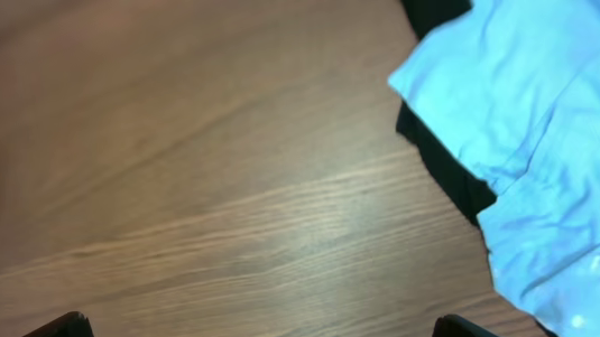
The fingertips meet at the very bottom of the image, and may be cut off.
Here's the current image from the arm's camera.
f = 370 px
- What's the forward offset of the light-blue garment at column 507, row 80 from the fingertips along the tool axis?
- 11.7 inches
- how much to move the arm left or right and up or down so it lines up with the light-blue garment
- Right 9.3 inches, up 1.3 inches
